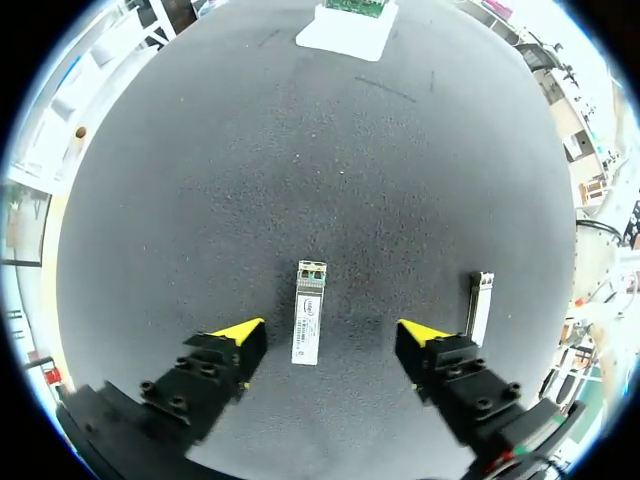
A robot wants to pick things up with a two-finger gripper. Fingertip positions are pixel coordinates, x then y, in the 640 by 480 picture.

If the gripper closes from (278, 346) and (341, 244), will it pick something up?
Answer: No

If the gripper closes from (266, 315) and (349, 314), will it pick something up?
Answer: Yes

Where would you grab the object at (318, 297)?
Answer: [[274, 311], [340, 317]]

